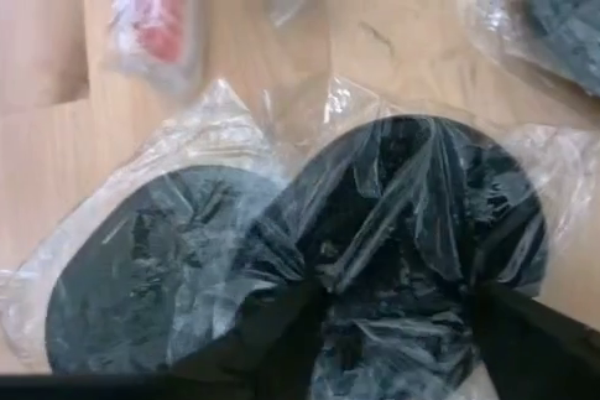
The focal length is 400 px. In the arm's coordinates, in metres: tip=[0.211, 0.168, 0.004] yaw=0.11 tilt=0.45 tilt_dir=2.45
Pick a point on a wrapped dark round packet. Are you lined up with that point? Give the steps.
Wrapped dark round packet: at (390, 268)
Going straight down, the gripper lands at: (395, 292)
Error right in the picture ~ -0.002 m
Error up in the picture ~ 0.007 m
Picture right, in the arm's axes = (cos(yaw), sin(yaw)) = (cos(0.11), sin(0.11)) = (0.994, 0.110)
Picture up, in the arm's axes = (-sin(yaw), cos(yaw)) = (-0.110, 0.994)
Move = error right * picture right + error up * picture up = -0.002 * (0.994, 0.110) + 0.007 * (-0.110, 0.994) = (-0.003, 0.007) m
New position = tip + move = (0.211, 0.168) + (-0.003, 0.007) = (0.208, 0.175) m
Distance to move = sqrt((-0.003)**2 + 0.007**2) = 0.008 m
Lined up (within 0.02 m)? 0.008 < 0.02, so yes
